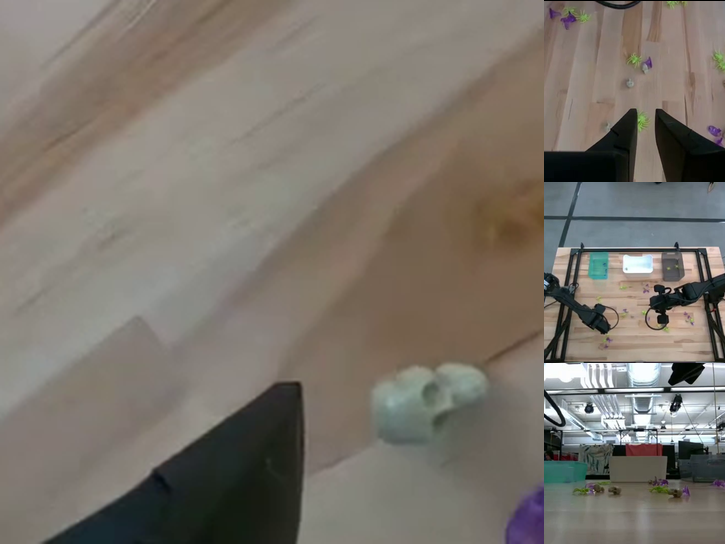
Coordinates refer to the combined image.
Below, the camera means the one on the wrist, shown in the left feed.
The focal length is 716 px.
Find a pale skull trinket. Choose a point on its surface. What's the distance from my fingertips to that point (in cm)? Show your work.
Where the fingertips would meet: at (434, 415), depth ≈ 11.0 cm
Pale skull trinket: at (428, 401), depth ≈ 12.2 cm
Forward = object depth - fingertip depth = 12.2 - 11.0 = 1.2 cm
Right of the fingertips ≈ 0.0 cm
Down from the fingertips ≈ 0.0 cm
Distance = √(forward² + right² + down²) = √(1.2² + 0.0² + 0.0²) = 1.2 cm
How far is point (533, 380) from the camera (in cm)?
12.0
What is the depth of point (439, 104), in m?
0.110
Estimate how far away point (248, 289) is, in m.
0.126
